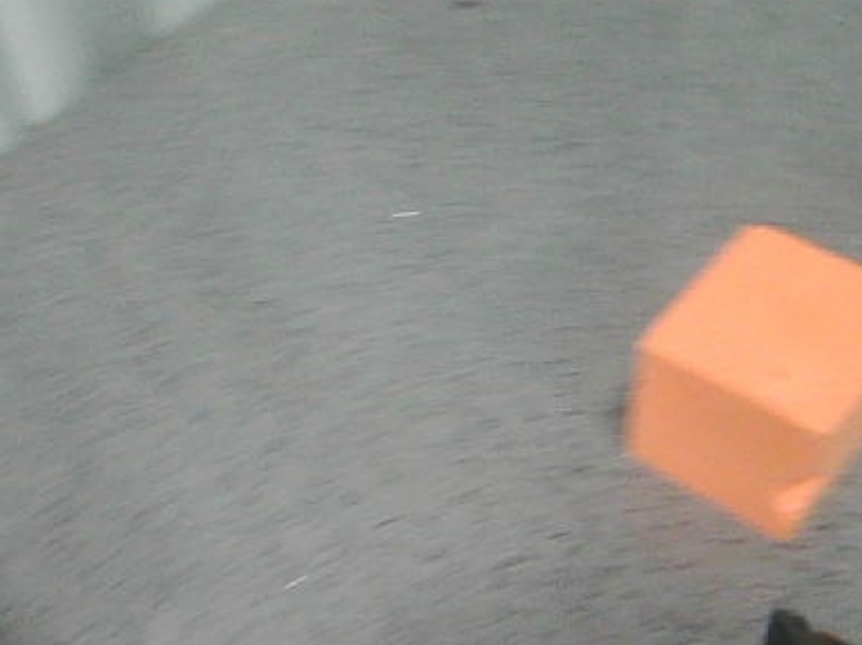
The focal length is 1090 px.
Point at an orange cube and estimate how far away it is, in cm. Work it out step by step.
Pixel: (780, 376)
Edges: (694, 494), (834, 252)
Size in the image = √((834 − 694)² + (494 − 252)²) = 280 px
Real size ≈ 8.8 cm
Depth = focal length × real size ÷ size in the image = 1090 × 8.8 ÷ 280 = 34.3 cm
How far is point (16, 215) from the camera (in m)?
0.517
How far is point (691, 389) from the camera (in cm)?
33.4
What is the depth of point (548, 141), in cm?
48.2
